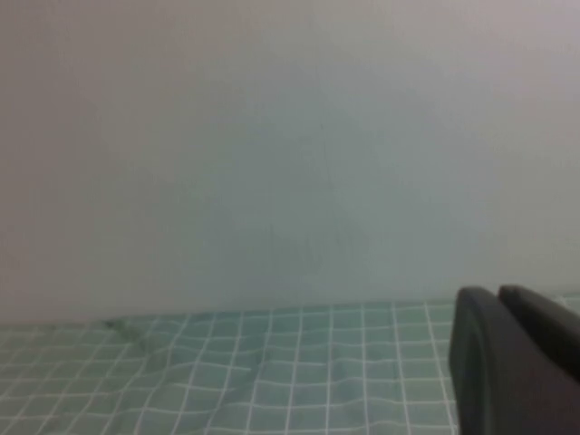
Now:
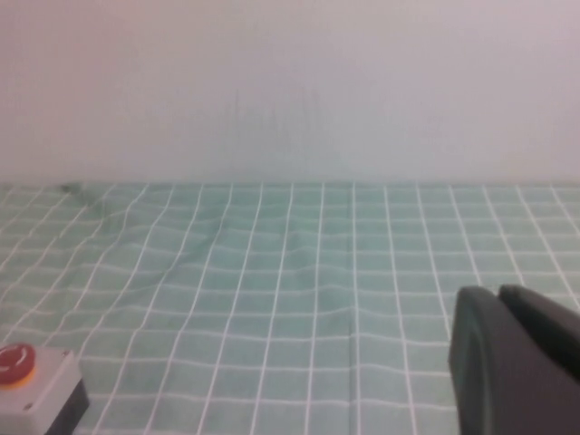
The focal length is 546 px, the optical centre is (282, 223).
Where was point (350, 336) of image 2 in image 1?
out of view
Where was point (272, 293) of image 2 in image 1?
[322, 431]
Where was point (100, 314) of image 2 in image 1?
out of view
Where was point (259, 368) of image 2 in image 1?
out of view
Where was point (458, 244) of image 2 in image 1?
hidden
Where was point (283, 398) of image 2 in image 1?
out of view
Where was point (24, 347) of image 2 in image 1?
out of view
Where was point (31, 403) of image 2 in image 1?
out of view
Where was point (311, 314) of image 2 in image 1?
out of view
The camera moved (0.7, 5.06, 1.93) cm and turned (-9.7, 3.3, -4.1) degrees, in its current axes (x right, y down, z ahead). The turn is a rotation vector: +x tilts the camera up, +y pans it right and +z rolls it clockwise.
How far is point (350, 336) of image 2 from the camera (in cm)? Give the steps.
Match in image 1: out of view, so can't triangulate
Depth by eye ≈ 58.6 cm
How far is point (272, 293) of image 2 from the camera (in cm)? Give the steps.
Match in image 1: (322, 431)
Lens distortion: small
Corrected for the turn = (322, 431) rotated by (9.7, -3.3, 4.1) degrees = (278, 332)
Disparity in y = 332 - 293 = 39 px
Pixels from centre = 332 - 223 = 109 px
Depth = (focal length · move down - pixels from centre · move ahead) / disparity = (546 · 5.06 - 109 · 1.93) / 39 = (2762.76 - 210.37) / 39 = 2552.39 / 39 = 65.4 cm
